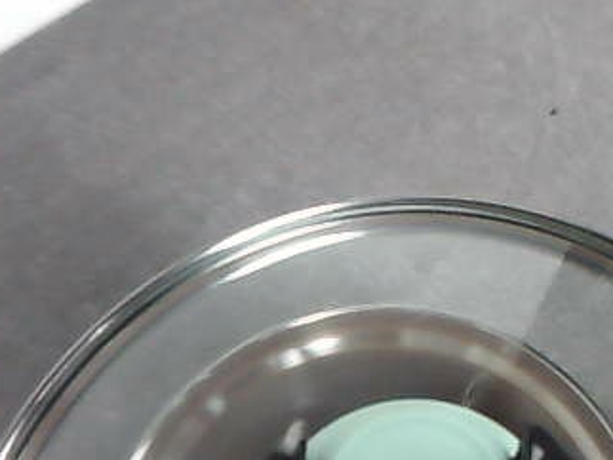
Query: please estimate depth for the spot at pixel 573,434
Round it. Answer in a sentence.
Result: The camera is 0.17 metres from the spot at pixel 573,434.
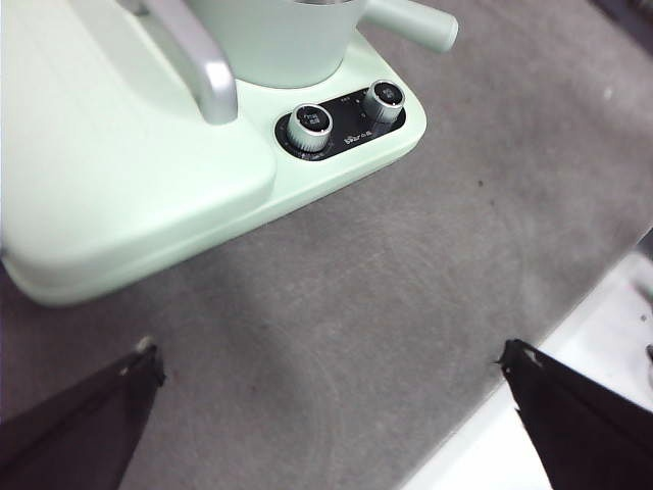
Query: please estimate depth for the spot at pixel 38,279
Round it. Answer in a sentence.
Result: The camera is 0.25 metres from the spot at pixel 38,279.
